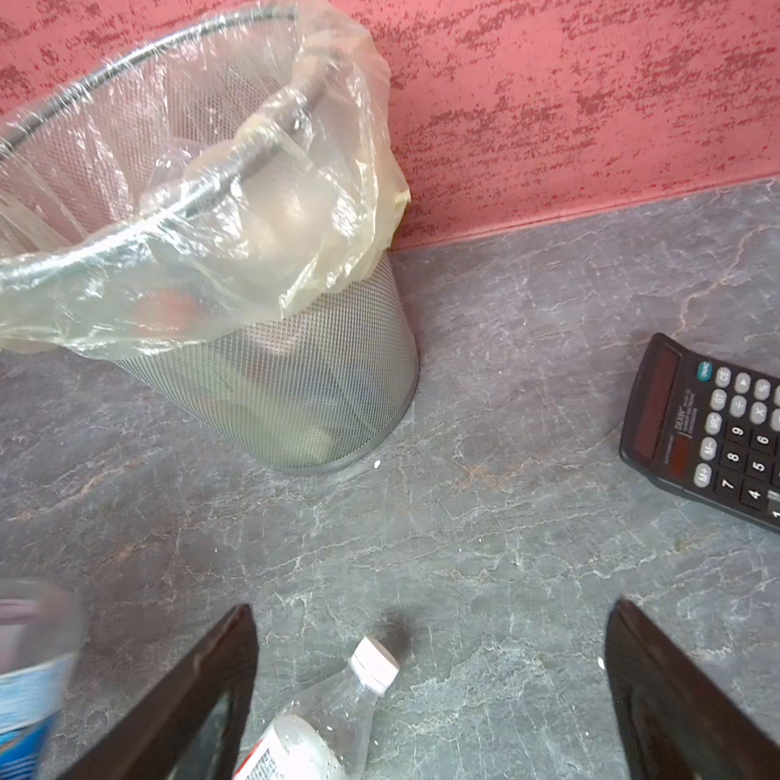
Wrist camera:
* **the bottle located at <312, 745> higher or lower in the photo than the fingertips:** Lower.
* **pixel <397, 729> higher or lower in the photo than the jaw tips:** Lower.
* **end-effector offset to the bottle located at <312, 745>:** 3 inches to the left; 9 inches down; 3 inches forward.
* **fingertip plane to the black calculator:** 9 inches.
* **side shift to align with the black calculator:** 9 inches to the right.
